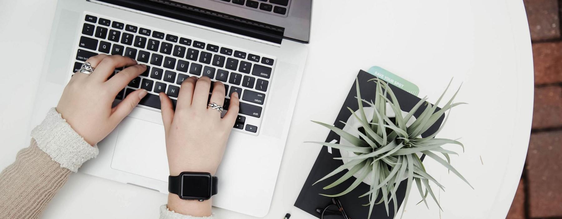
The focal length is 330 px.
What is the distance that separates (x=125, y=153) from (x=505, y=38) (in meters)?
0.72

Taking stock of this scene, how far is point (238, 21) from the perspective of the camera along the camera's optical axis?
569mm

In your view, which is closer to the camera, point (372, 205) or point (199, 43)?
point (372, 205)

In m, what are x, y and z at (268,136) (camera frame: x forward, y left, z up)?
(0.58, 0.02, -0.05)

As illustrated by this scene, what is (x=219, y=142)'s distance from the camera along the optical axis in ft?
1.83

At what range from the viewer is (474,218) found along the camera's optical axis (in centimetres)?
62

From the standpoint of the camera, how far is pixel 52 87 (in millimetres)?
586

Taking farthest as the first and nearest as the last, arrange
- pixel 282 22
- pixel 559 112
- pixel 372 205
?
pixel 559 112, pixel 282 22, pixel 372 205

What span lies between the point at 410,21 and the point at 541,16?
82 cm

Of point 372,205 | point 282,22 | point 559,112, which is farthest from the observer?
point 559,112

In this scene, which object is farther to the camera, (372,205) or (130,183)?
(130,183)

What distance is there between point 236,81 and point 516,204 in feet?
3.55

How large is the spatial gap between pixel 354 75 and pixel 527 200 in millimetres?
927

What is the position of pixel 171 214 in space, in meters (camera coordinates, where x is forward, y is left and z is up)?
(0.55, 0.18, -0.17)

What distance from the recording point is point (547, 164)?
1.11 meters

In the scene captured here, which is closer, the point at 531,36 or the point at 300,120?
the point at 300,120

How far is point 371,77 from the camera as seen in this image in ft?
1.99

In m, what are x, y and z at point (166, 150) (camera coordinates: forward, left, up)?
(0.57, 0.19, -0.07)

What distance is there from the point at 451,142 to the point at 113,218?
57cm

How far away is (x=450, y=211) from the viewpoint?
62 cm

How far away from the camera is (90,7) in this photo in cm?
59

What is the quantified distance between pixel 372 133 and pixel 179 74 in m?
0.35

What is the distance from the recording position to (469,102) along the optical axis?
620 mm
